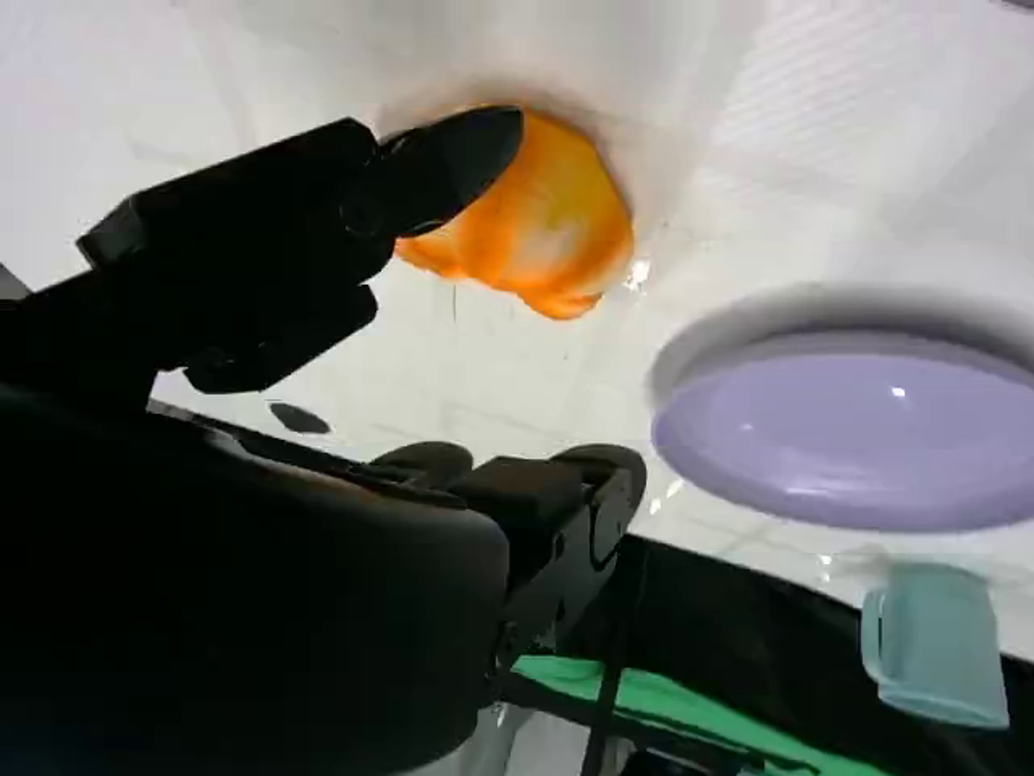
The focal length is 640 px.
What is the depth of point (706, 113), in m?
0.199
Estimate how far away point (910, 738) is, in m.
0.773
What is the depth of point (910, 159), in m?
0.195
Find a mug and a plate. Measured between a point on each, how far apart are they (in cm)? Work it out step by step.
Mug: pixel (937, 647), depth ~ 43.8 cm
Plate: pixel (857, 430), depth ~ 33.3 cm
Difference across the image ~ 19.5 cm
Depth difference = 43.8 - 33.3 = 10.5 cm
Straight-line distance = sqrt(difference across the image**2 + depth difference**2) = sqrt(19.5**2 + 10.5**2) = 22.1 cm
